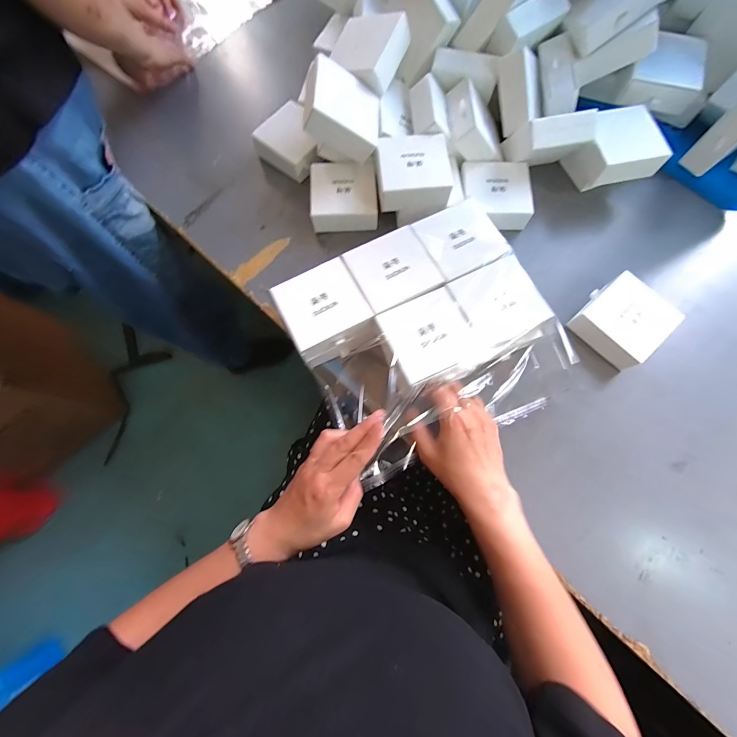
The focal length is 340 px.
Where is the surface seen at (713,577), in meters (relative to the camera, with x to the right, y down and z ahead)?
(0.404, 0.244, 0.393)

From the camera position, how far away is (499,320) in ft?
1.251

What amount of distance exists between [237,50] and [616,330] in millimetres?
823

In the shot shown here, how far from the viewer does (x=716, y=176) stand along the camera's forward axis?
19.94 inches

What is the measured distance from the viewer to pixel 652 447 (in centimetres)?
41.4

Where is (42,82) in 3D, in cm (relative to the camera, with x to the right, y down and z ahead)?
(-38.6, -34.0, 39.9)

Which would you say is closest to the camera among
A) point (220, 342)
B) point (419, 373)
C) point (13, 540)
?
point (419, 373)

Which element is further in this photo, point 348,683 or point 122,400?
point 122,400

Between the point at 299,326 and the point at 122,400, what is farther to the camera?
the point at 122,400

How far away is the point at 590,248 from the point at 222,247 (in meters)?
0.712

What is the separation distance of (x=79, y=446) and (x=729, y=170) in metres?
1.678

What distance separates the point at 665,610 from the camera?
38.6 cm

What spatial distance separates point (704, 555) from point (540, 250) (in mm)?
435

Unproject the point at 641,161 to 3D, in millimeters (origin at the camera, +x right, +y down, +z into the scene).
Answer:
(368, -279, 454)

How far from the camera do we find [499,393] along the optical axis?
1.427 ft

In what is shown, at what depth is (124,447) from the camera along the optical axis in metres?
1.158

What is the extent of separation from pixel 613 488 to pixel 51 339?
140.4 centimetres

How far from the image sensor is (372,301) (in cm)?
38.8

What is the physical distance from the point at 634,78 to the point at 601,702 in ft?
2.348

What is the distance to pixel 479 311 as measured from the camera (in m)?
0.383

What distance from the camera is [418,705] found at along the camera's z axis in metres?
0.169

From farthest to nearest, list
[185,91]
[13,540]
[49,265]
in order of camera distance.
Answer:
[13,540] > [185,91] > [49,265]
